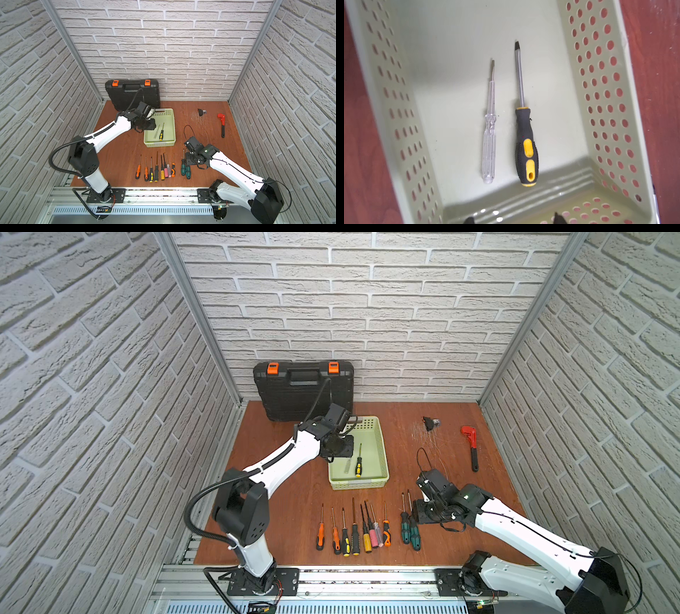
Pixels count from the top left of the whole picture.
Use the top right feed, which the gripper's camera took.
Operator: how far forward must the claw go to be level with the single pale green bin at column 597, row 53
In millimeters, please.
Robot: Still 150 mm.
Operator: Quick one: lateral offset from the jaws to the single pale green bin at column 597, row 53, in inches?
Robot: 3.4 in to the right.
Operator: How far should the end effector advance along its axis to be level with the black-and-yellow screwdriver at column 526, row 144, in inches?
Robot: About 4.6 in.
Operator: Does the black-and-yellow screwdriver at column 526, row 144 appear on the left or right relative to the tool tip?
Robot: Confirmed: right.
